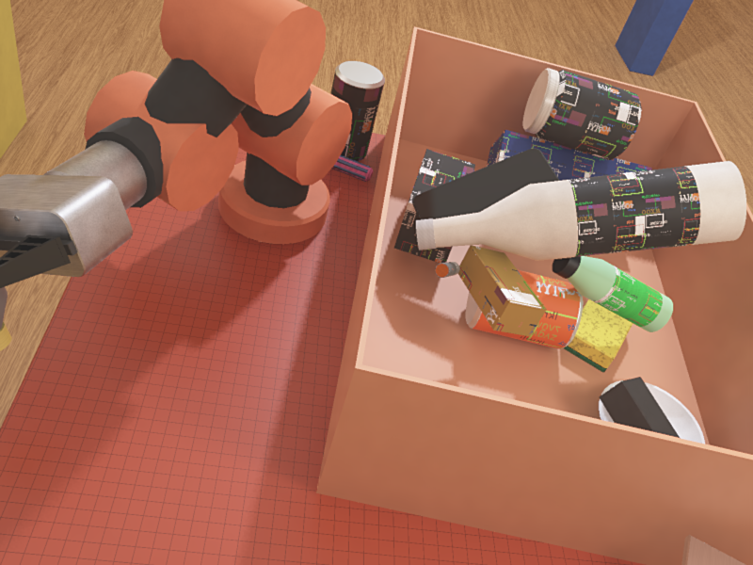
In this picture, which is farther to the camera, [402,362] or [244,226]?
[244,226]

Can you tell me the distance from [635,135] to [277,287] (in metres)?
0.572

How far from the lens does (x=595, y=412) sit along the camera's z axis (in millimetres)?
723

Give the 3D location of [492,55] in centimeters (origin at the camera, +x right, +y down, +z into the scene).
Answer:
(15.6, -30.5, 93.0)

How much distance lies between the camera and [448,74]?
955 mm

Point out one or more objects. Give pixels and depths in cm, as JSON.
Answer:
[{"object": "bottle", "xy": [616, 291], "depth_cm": 71.5}]

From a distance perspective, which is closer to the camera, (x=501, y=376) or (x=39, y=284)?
(x=501, y=376)

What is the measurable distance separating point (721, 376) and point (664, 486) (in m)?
0.256

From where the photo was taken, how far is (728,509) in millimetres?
541

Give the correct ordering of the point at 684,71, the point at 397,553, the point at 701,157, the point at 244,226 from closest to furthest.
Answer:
1. the point at 397,553
2. the point at 244,226
3. the point at 701,157
4. the point at 684,71

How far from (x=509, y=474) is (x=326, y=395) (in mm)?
202

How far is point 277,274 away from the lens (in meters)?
0.771

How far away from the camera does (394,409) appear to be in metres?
0.502

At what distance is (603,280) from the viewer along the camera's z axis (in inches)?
27.95

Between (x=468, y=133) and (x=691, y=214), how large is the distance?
1.433 ft

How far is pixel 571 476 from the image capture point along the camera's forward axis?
53.4cm

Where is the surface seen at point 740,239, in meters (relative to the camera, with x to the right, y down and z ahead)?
(0.399, -0.047, 0.759)

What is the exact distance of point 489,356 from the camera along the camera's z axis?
0.748m
